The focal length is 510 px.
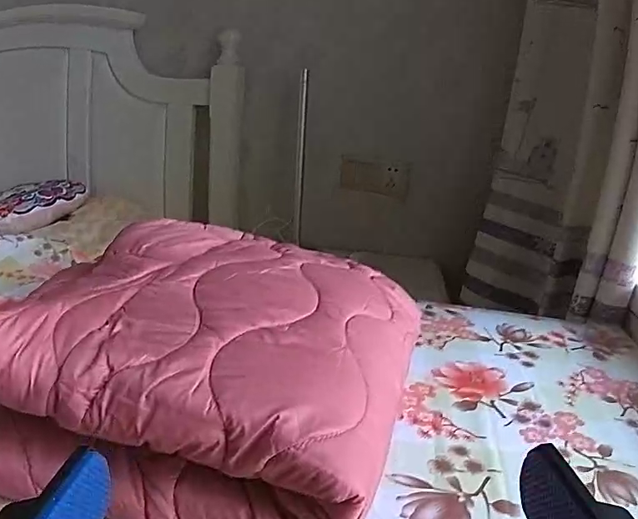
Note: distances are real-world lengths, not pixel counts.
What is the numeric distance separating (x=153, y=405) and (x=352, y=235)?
3.815 feet

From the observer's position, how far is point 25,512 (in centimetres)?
7.4

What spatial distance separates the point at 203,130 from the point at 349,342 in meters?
1.14

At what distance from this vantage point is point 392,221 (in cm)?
135.2

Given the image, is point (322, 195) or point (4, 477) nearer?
point (4, 477)

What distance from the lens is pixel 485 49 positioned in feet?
3.90

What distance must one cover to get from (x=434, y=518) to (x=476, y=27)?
1205 mm

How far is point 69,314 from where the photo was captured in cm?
28.2

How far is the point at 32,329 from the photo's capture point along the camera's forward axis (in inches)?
10.16

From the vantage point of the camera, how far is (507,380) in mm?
477

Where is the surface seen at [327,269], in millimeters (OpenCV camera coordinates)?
(7, 8, 415)

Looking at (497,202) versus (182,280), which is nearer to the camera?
(182,280)

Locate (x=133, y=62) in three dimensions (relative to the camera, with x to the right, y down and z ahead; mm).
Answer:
(-506, -554, 1289)

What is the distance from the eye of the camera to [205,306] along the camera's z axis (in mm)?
312

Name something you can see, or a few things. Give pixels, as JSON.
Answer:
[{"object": "curtain", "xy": [582, 94]}]

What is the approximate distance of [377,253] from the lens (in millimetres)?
1378

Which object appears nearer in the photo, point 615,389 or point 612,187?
point 615,389

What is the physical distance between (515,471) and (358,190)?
3.451 feet
